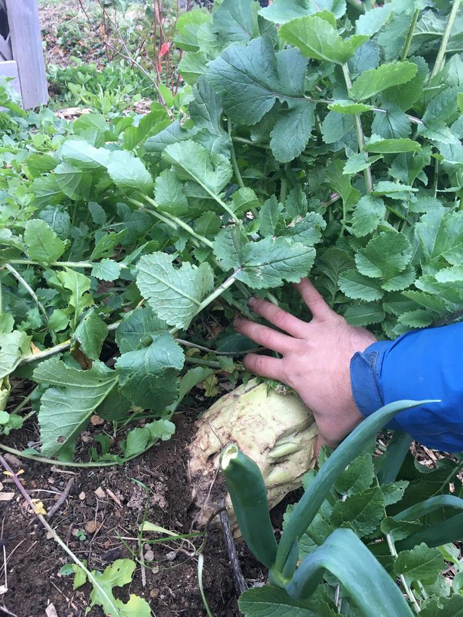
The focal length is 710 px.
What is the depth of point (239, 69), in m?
0.919
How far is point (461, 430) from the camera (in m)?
0.883
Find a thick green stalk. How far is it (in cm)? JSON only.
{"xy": [332, 475], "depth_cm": 74.8}
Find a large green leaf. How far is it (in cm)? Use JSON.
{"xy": [350, 576], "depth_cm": 67.8}
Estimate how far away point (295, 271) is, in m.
0.935
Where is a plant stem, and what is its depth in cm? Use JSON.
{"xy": [360, 135], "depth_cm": 92.2}
